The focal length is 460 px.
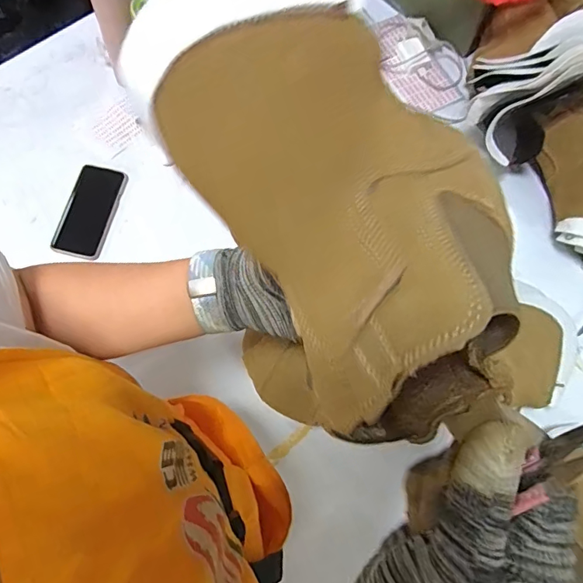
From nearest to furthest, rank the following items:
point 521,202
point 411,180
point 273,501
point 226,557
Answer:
point 411,180
point 226,557
point 273,501
point 521,202

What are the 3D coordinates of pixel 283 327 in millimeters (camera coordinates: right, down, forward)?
(-7, 27, 338)

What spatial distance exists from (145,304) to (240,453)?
235mm

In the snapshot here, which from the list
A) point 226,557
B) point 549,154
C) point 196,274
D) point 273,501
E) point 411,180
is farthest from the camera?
point 549,154

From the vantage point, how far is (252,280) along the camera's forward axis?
317mm

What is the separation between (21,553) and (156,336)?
202 millimetres

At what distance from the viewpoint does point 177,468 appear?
1.102ft

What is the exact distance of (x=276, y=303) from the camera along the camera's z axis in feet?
1.067

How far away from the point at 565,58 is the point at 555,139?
13.8 cm

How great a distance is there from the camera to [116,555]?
226 mm

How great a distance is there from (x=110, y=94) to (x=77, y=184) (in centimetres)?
20.5

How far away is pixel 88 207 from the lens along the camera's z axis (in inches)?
30.13

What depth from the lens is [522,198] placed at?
843 millimetres

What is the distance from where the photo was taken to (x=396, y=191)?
22.1cm

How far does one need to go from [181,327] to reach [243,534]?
193mm

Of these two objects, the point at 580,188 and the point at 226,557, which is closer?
the point at 226,557

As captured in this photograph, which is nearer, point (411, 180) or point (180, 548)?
point (411, 180)

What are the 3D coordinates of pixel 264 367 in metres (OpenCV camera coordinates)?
(-0.031, 0.083, 0.496)

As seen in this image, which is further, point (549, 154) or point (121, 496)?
point (549, 154)

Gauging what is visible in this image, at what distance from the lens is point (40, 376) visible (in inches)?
10.18

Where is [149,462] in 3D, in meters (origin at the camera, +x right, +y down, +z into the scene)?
(-0.094, 0.113, 0.291)

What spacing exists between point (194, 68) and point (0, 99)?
0.783 meters

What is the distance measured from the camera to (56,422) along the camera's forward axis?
9.36 inches
